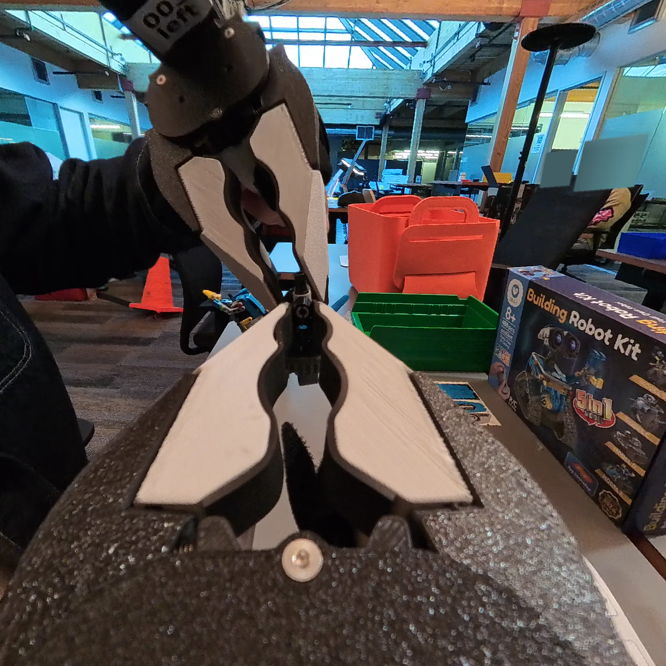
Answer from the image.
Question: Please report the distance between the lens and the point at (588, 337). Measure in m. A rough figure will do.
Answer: approx. 0.44 m

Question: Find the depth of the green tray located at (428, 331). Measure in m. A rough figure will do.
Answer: approx. 0.67 m

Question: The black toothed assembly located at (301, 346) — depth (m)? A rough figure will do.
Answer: approx. 0.14 m

